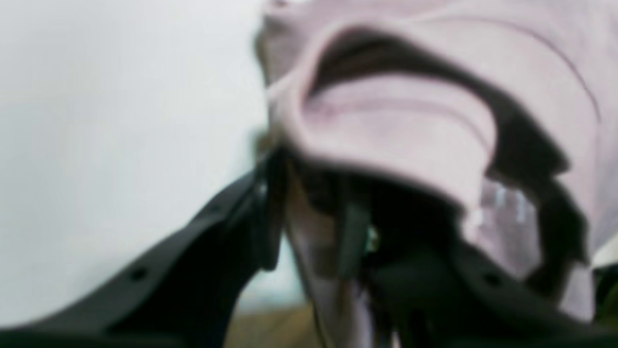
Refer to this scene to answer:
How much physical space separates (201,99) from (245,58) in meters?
0.022

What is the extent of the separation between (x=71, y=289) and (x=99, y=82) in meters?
0.075

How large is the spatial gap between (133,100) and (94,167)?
0.027m

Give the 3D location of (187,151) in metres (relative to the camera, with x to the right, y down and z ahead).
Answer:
(-0.046, -0.009, 0.112)

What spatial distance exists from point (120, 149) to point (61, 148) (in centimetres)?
1.6

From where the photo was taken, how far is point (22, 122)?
9.1 centimetres

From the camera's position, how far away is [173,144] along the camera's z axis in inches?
4.30

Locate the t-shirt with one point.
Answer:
(394,142)

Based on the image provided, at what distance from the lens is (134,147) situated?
0.343ft

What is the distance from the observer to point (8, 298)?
0.102 m

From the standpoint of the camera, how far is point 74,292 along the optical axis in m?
0.107

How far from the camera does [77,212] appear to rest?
102mm

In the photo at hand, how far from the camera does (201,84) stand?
0.107 m

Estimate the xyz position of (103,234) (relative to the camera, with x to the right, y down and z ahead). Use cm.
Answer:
(-7.5, 2.2, 10.7)

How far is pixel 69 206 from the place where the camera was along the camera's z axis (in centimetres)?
10.1
